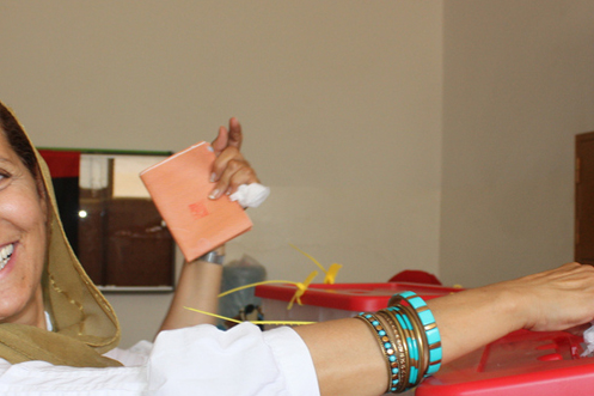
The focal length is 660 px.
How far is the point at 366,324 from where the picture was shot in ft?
1.91

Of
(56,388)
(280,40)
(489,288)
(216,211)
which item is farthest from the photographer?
(280,40)

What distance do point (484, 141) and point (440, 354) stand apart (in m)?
3.76

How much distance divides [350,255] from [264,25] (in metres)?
1.62

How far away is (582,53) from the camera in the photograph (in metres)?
3.31

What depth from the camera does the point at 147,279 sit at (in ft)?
13.6

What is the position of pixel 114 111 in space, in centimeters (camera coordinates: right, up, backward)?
(-117, 54, -420)

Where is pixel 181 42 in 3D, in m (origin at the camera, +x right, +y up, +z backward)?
(-0.75, 1.00, -4.34)

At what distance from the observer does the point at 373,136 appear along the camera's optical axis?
461cm

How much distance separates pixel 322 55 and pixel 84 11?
156cm

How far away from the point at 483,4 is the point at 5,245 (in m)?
3.87

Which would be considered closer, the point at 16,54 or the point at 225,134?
the point at 225,134

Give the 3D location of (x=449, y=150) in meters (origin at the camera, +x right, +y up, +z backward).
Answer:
(1.01, 0.31, -4.57)

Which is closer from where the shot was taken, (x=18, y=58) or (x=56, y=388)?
(x=56, y=388)

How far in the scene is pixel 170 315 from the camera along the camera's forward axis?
126 cm

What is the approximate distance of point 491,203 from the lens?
4057 mm

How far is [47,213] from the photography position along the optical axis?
41.2 inches

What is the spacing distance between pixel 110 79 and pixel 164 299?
144cm

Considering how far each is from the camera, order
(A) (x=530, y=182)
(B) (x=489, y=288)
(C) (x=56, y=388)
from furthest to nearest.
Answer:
(A) (x=530, y=182)
(B) (x=489, y=288)
(C) (x=56, y=388)

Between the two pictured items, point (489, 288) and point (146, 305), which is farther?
point (146, 305)

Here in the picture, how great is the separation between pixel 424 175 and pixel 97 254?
226cm

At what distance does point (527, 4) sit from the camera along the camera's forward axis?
375cm

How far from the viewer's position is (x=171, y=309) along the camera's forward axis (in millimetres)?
1266
